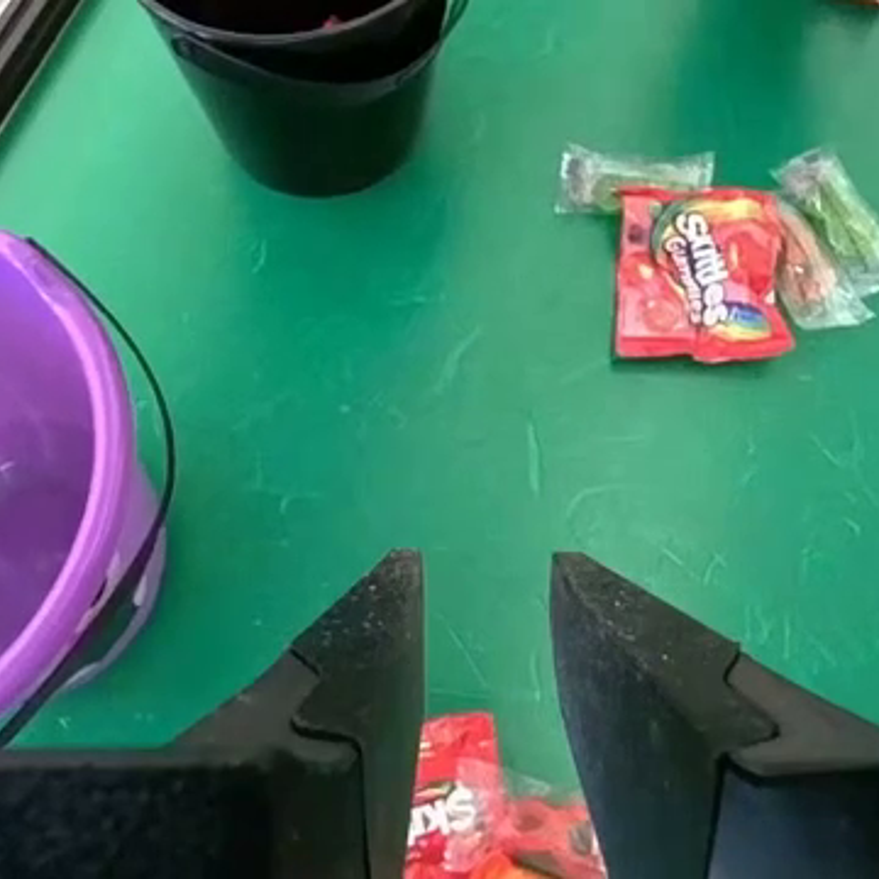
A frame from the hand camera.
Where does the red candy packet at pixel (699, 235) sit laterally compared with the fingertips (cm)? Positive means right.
+12.0

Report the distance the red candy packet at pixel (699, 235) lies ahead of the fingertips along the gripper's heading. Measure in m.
0.282

